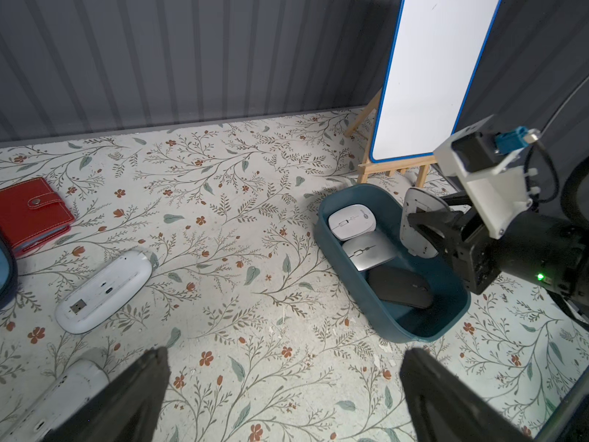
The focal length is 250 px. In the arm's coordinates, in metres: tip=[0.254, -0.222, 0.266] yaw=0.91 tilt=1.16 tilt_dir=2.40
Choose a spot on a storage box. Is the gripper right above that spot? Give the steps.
Storage box: pixel (452, 297)
Spot straight below the gripper: (241, 410)
Error right in the image ≈ 0.310 m
Error up in the image ≈ 0.134 m
Image right, in the arm's axes = (cos(yaw), sin(yaw)) = (cos(0.91), sin(0.91)) = (0.614, 0.790)
Image up, in the arm's axes = (-sin(yaw), cos(yaw)) = (-0.790, 0.614)
Move = error right × image right + error up × image up = 0.310 × (0.614, 0.790) + 0.134 × (-0.790, 0.614) = (0.084, 0.327) m
Target = tip + move = (0.254, -0.222) + (0.084, 0.327) = (0.338, 0.105) m
Distance to move = √(0.084² + 0.327²) = 0.338 m
Lined up (within 0.02 m)? 0.338 ≥ 0.02, so no
